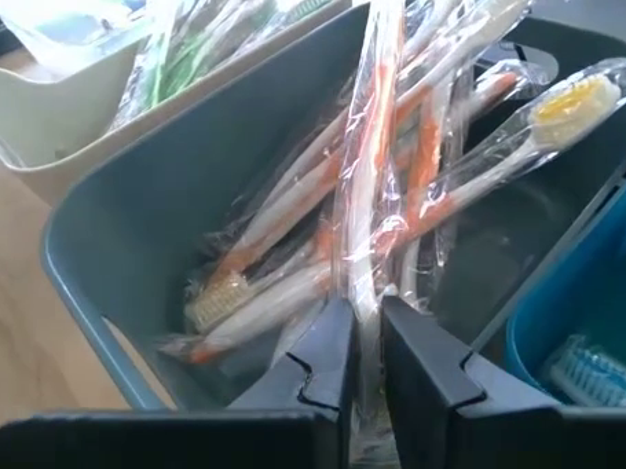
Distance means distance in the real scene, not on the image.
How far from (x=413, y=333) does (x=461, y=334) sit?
0.109m

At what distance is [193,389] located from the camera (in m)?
0.170

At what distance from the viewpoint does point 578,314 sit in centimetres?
16.2

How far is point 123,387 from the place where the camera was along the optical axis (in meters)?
0.111

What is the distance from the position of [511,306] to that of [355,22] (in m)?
0.155

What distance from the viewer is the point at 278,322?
0.166 metres

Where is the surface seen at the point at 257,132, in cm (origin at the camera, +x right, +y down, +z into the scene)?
(-2.5, -4.6, 20.2)

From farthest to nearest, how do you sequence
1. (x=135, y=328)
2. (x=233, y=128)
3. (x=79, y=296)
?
(x=233, y=128) → (x=135, y=328) → (x=79, y=296)

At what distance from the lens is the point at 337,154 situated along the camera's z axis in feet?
0.598

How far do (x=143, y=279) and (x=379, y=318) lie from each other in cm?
11.9

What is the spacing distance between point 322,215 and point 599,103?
10.6cm

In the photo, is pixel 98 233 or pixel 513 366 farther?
pixel 98 233

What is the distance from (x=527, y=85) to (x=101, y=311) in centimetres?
18.6

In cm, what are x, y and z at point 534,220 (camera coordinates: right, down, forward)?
(10.6, -0.7, 20.9)

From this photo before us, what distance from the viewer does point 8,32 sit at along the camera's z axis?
1.587ft

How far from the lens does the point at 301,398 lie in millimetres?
60

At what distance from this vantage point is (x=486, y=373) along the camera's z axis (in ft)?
0.219

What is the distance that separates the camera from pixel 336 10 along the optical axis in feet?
0.736

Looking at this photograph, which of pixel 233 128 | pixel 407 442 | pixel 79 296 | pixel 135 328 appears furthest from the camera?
pixel 233 128

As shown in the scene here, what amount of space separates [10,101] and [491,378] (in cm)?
29.6

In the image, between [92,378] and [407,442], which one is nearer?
[407,442]

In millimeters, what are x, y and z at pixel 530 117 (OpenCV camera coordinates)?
(73, -39, 147)
